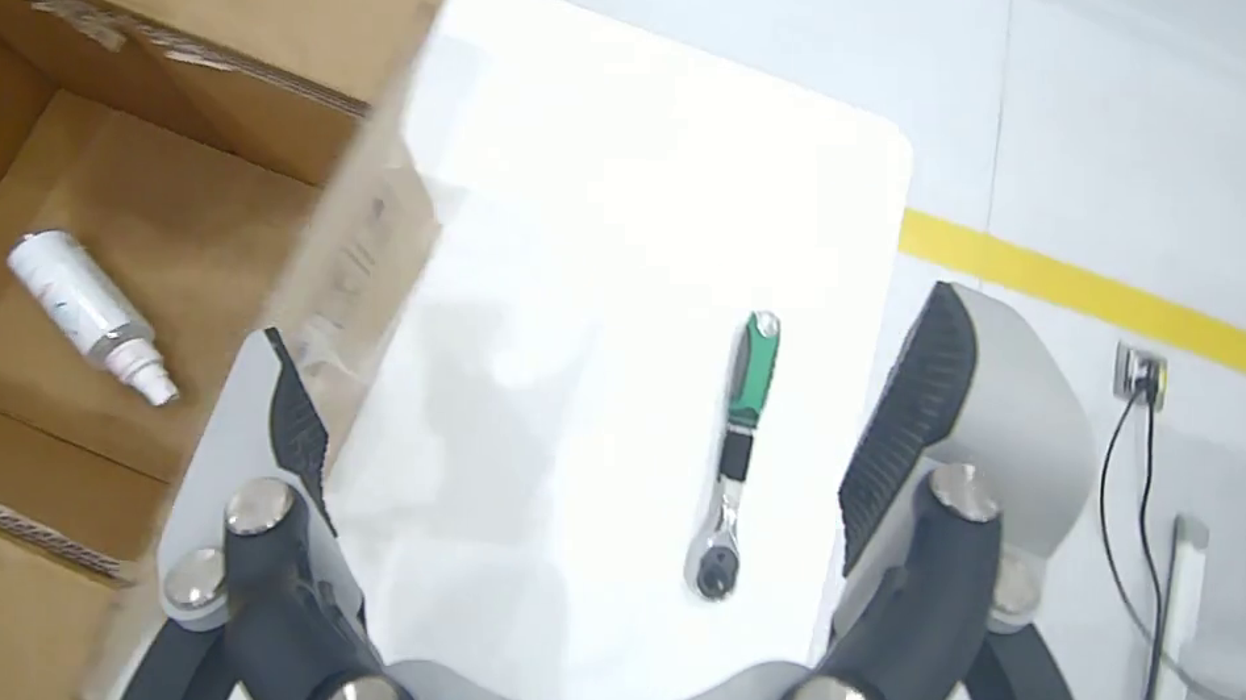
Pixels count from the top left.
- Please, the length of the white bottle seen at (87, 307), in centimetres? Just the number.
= 13.8
